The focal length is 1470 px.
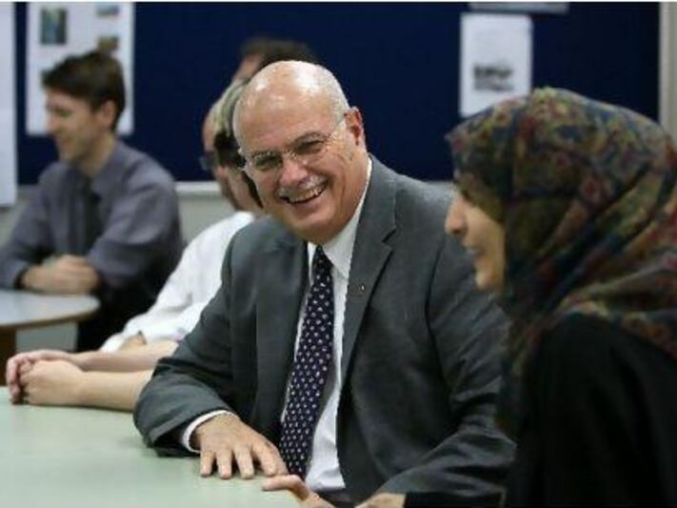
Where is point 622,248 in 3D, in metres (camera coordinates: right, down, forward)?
(0.30, -0.01, 1.55)

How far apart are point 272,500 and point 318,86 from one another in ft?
2.18

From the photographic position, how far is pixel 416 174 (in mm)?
5627

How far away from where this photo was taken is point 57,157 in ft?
17.6

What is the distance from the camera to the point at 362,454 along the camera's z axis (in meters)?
2.34

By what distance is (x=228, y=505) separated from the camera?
2078 mm

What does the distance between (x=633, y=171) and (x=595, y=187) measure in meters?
0.05

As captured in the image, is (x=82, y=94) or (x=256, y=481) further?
(x=82, y=94)

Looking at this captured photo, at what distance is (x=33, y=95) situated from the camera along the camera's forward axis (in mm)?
5349

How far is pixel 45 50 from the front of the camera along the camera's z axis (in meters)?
5.36

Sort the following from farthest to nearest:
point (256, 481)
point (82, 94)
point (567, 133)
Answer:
point (82, 94) → point (256, 481) → point (567, 133)

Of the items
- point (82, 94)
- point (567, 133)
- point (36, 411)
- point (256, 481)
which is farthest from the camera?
point (82, 94)

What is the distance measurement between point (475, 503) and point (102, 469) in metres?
0.59

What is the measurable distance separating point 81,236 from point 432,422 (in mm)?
2929

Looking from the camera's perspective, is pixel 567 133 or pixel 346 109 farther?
pixel 346 109

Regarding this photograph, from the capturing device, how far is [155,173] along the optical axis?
195 inches

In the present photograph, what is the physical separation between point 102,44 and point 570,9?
1.81 metres

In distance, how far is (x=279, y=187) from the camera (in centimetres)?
236

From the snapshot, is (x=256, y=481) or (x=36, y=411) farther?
(x=36, y=411)

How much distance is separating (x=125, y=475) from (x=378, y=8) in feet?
11.7

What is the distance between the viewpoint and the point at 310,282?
245 cm

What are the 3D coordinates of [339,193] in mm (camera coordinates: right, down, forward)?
(2, -99, 2379)

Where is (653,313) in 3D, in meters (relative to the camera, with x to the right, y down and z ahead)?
(0.34, 0.06, 1.56)
